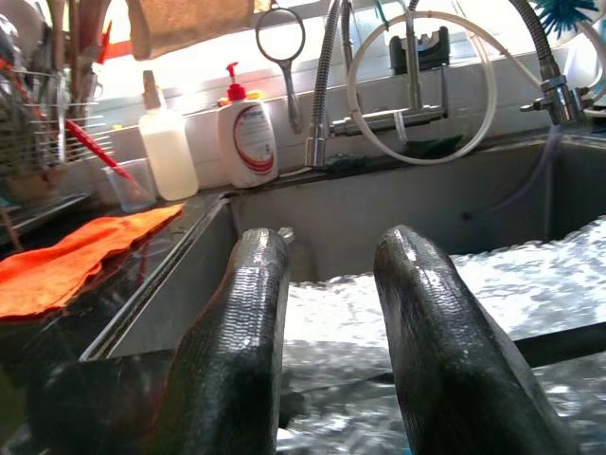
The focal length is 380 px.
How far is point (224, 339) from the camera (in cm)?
6.0
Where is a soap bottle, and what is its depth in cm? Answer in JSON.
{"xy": [247, 141], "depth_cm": 58.2}
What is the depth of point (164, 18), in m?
0.581
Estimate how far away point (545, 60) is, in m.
0.420
